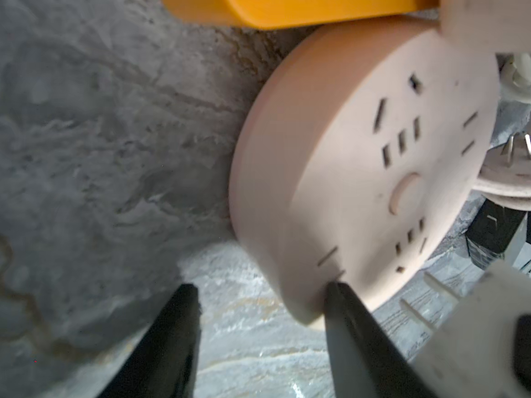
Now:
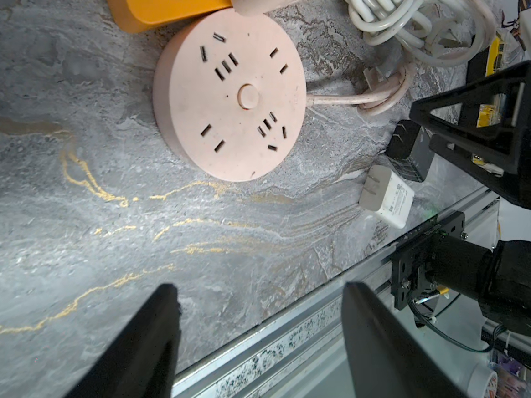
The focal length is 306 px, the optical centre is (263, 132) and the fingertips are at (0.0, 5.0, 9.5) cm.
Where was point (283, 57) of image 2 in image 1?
[477, 127]
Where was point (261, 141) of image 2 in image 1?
[392, 263]
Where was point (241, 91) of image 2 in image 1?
[401, 186]
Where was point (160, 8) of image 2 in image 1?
out of view
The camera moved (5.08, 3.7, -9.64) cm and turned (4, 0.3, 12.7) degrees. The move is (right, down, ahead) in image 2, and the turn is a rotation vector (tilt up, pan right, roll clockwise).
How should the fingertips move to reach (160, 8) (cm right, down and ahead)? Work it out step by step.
Match in image 1: out of view, so can't triangulate
Estimated depth ≈ 15.2 cm
Right of the camera ≈ -5.1 cm
Down from the camera ≈ -5.7 cm
From the fingertips = (right, down, depth) - fingertips = (-5.1, -5.7, 15.2) - (0.0, 5.0, 9.5) = (-5.1, -10.7, 5.7) cm
Between the fingers? no
